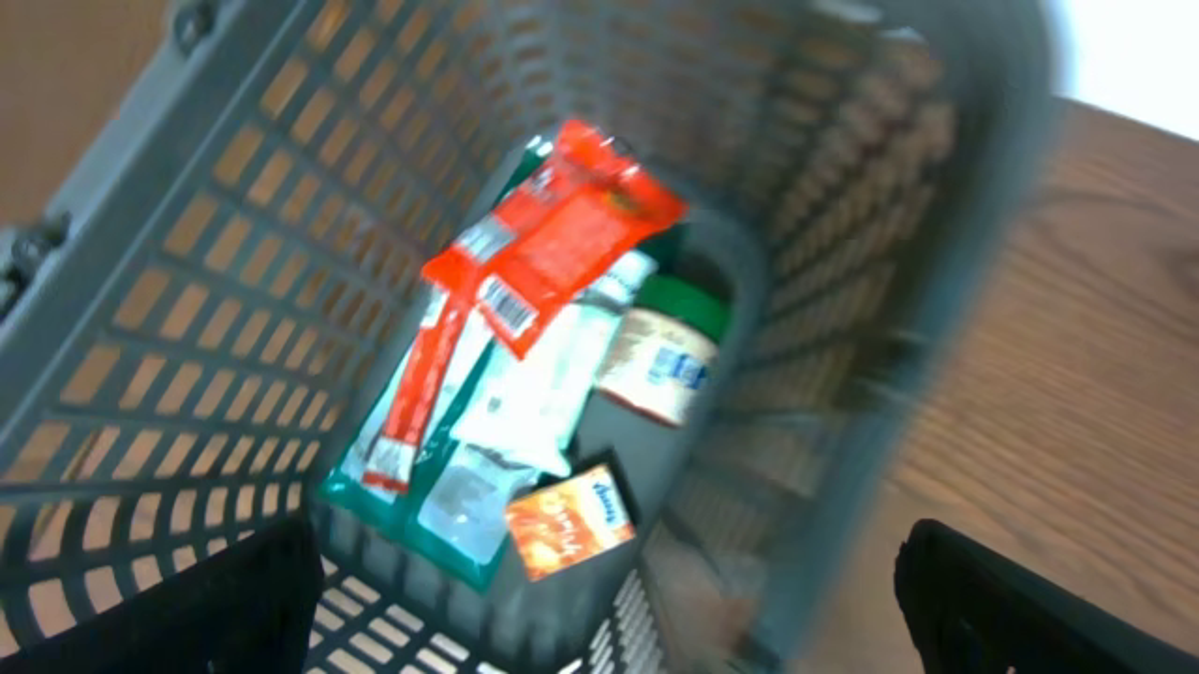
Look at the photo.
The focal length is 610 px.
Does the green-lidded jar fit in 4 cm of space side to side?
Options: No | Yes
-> No
